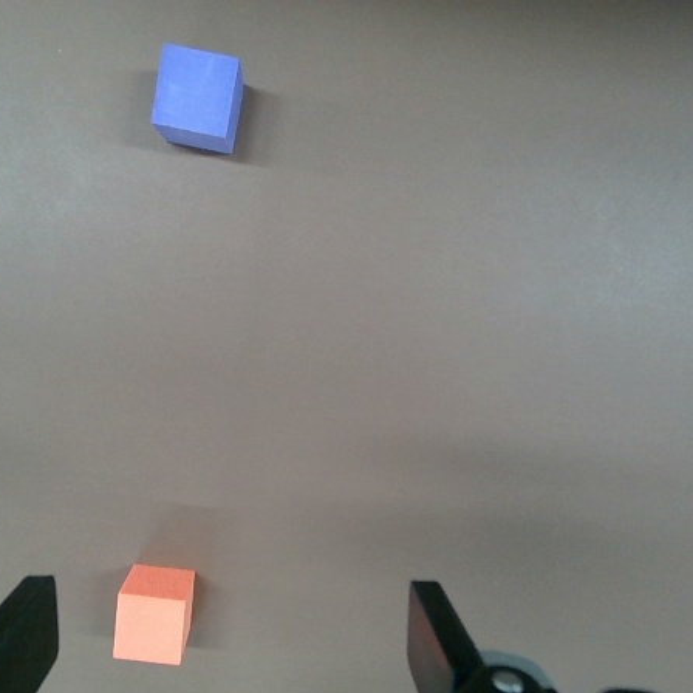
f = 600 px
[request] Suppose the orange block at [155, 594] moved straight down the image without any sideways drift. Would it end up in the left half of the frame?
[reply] yes
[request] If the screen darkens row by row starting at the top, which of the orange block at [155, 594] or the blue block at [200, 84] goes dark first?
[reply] the blue block
